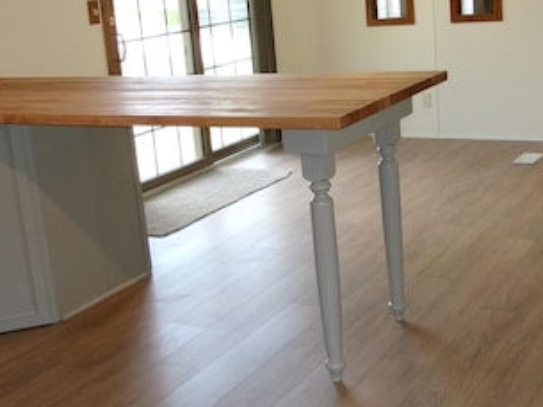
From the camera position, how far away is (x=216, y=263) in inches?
175

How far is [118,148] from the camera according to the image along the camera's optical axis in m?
4.11

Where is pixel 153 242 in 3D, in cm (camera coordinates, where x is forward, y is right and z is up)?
(490, -63, -21)

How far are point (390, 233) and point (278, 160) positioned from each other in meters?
3.16

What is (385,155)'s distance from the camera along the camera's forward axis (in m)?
3.27

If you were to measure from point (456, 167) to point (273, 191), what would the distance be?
4.02ft

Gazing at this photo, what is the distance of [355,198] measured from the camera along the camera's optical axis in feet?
17.6

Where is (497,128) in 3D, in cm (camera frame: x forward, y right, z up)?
(656, 168, 55)

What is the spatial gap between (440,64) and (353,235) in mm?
2506

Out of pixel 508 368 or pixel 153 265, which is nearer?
pixel 508 368

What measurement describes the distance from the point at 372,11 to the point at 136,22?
6.55ft

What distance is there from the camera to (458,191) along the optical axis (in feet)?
17.4

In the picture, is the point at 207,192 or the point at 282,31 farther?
the point at 282,31

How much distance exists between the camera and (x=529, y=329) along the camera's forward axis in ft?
11.0

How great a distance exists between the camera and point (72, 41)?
5.17 metres

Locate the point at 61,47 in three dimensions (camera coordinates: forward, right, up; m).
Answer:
(5.10, -1.18, 0.88)

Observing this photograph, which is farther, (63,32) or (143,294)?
(63,32)

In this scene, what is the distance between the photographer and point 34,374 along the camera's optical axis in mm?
3411

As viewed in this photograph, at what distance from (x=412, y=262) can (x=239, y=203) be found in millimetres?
1589

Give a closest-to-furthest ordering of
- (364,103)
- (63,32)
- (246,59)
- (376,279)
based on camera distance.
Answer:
(364,103), (376,279), (63,32), (246,59)

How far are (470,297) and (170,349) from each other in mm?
1234

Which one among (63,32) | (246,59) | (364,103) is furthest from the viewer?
(246,59)

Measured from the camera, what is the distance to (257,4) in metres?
6.74
